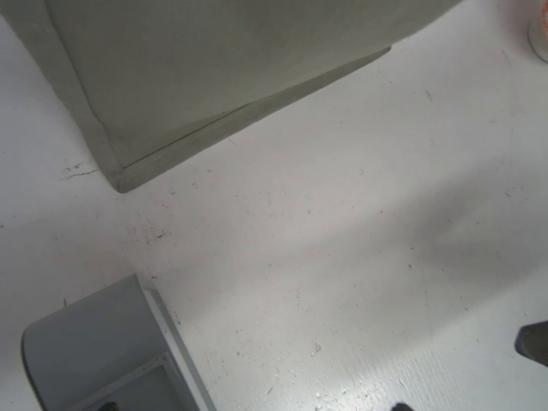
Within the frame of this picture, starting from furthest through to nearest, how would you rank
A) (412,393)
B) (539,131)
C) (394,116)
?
(539,131) → (394,116) → (412,393)

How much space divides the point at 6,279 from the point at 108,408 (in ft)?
0.479

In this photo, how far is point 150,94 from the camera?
134mm

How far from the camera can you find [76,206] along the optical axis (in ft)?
0.608

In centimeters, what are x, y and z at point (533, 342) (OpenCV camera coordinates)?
(13.5, 6.9, 18.4)

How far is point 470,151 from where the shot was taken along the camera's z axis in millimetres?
305

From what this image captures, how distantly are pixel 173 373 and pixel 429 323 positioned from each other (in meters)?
0.223

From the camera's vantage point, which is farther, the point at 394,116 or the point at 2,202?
the point at 394,116

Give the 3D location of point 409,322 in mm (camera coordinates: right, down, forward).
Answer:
(99, 84, 249)

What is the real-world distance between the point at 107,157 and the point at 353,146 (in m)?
0.188

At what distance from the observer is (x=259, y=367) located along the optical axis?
0.205 meters

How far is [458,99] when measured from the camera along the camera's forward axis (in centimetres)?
31.4

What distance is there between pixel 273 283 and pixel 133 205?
0.110 meters

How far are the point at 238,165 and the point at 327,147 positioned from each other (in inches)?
2.93

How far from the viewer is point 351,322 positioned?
0.234m

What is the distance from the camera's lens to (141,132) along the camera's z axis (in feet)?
0.571

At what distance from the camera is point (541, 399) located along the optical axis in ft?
0.890

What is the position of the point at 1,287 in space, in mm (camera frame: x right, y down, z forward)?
(-166, 47, 162)

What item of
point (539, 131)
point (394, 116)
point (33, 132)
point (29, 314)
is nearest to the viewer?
point (29, 314)

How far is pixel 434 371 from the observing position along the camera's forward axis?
24.8cm

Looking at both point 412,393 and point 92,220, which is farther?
point 412,393

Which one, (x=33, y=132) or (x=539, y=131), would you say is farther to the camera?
(x=539, y=131)

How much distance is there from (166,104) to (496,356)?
299mm
